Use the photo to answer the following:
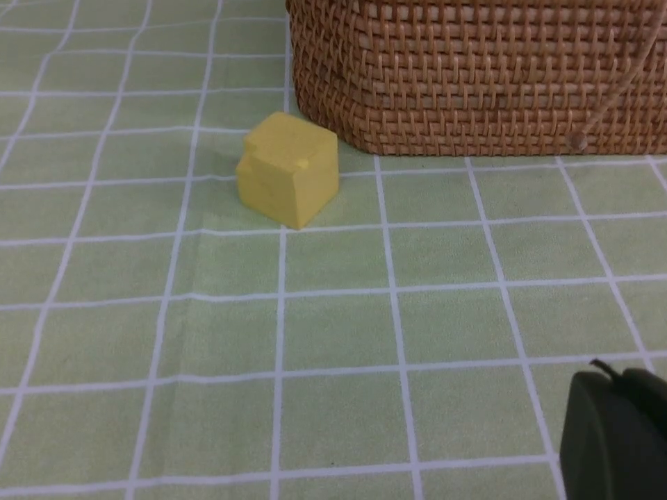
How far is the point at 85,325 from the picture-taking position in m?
0.256

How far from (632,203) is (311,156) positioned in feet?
0.520

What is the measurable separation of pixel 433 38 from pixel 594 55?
73mm

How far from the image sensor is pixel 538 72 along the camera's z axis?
0.940ft

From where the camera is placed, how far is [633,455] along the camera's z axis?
0.284ft

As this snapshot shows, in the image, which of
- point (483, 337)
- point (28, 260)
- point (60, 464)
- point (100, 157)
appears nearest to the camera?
point (60, 464)

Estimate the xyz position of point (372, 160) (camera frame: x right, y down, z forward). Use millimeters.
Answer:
(20, -47, 324)

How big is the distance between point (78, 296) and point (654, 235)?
256 mm

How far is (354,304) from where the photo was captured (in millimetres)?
261

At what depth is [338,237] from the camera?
28.8 centimetres

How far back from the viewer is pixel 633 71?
27.5 cm

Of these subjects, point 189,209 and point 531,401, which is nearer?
point 531,401

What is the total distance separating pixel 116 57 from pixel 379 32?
0.196 m

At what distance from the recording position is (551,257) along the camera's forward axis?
10.91 inches

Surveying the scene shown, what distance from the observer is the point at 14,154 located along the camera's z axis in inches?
13.08

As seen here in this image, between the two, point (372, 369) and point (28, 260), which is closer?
point (372, 369)

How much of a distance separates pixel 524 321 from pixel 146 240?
0.554ft

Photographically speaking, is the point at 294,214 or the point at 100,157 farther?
the point at 100,157

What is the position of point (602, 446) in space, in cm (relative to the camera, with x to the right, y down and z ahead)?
(3.9, 2.9, 8.9)

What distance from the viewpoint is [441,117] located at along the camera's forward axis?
11.97 inches

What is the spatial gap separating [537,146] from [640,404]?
0.238 metres

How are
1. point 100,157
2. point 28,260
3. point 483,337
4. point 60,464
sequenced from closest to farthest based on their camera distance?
point 60,464
point 483,337
point 28,260
point 100,157

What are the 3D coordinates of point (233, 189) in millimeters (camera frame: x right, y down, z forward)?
(-49, -29, 310)
